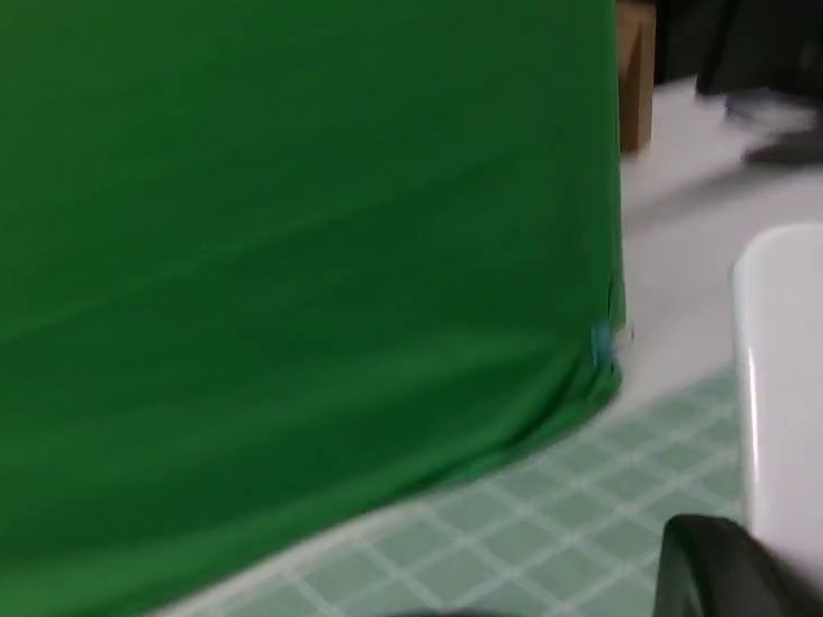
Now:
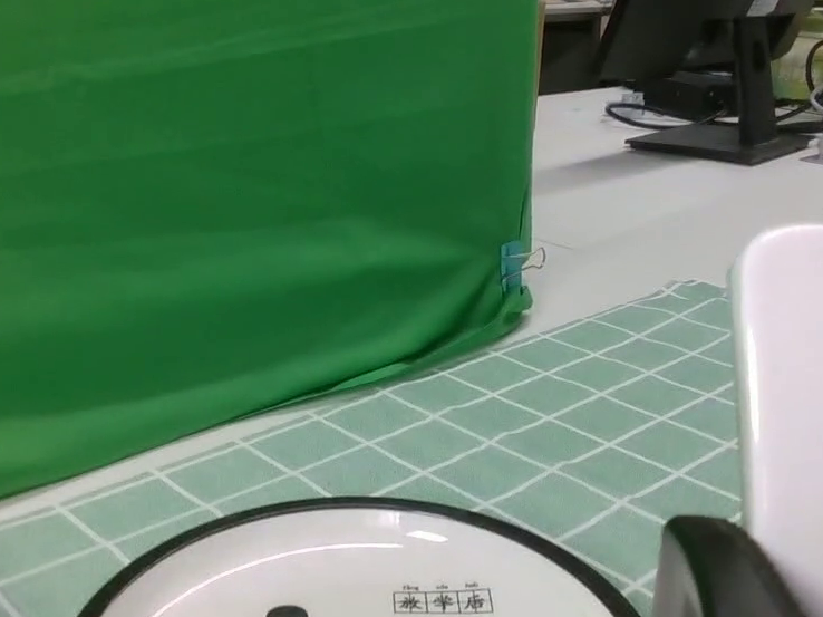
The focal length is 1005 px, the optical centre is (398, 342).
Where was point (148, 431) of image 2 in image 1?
[281, 535]
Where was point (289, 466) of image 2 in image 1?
[399, 565]
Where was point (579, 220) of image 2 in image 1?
[684, 263]
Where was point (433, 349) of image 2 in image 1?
[529, 434]
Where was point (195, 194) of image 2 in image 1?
[309, 338]
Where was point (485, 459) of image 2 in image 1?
[568, 553]
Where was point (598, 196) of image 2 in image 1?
[704, 227]
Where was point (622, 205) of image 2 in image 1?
[728, 237]
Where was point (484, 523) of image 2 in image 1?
out of view
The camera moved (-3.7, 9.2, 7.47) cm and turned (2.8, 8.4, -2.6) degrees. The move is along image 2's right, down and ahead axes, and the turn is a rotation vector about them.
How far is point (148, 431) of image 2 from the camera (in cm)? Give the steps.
In image 1: (281, 535)
Lens distortion: small
With the camera's turn undone = (281, 535) rotated by (-2.8, -8.4, 2.6) degrees = (116, 584)
Parallax in y = 584 - 431 = 153 px
Pixels from centre = 584 - 342 = 242 px
Depth = (focal length * move down - pixels from centre * move ahead) / parallax = (1005 * 9.2 - 242 * 7.47) / 153 = (9246 - 1807.74) / 153 = 7438.26 / 153 = 48.6 cm
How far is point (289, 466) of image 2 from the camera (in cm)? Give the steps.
In image 1: (399, 565)
Lens distortion: small
With the camera's turn undone = (399, 565) rotated by (-2.8, -8.4, 2.6) degrees = (238, 617)
Parallax in y = 617 - 466 = 151 px
Pixels from centre = 617 - 342 = 275 px
Depth = (focal length * move down - pixels from centre * move ahead) / parallax = (1005 * 9.2 - 275 * 7.47) / 151 = (9246 - 2054.25) / 151 = 7191.75 / 151 = 47.6 cm
